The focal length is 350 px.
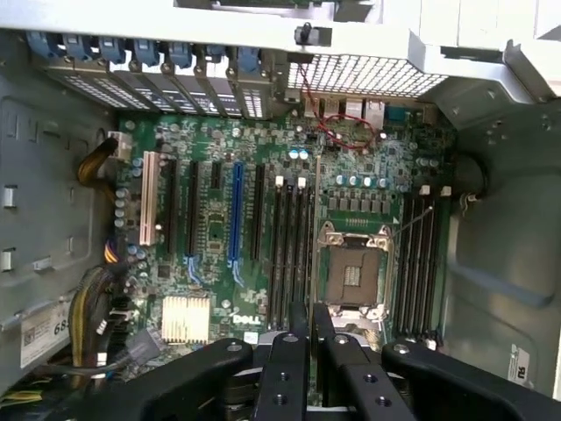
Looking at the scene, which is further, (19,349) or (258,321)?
(258,321)

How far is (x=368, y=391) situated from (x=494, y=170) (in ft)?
0.872

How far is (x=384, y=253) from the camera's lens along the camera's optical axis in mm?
339

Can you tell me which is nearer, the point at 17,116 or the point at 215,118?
the point at 17,116

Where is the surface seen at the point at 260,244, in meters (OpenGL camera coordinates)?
(-0.018, -0.029, -0.335)

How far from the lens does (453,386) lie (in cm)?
8.5

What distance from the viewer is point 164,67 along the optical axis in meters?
0.217

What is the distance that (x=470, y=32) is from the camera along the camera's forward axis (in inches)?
7.83

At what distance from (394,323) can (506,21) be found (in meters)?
0.264

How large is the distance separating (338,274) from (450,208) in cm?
12.7

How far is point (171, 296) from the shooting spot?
12.99 inches

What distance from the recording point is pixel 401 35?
17.9 cm

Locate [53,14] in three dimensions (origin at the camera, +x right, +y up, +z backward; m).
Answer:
(-0.115, 0.101, -0.173)

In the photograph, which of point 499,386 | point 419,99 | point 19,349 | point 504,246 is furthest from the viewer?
point 419,99

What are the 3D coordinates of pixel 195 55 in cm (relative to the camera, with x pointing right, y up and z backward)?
(-5.3, 10.0, -21.6)

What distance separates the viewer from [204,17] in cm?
17.5

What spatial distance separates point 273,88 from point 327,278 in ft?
0.604

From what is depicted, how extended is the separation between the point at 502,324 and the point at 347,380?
0.792ft

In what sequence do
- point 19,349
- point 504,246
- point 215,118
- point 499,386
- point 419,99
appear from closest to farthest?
1. point 499,386
2. point 19,349
3. point 504,246
4. point 419,99
5. point 215,118

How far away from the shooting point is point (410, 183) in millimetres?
336

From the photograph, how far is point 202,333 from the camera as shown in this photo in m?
0.333

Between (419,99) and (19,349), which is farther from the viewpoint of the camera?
(419,99)

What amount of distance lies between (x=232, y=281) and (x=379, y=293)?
145 millimetres
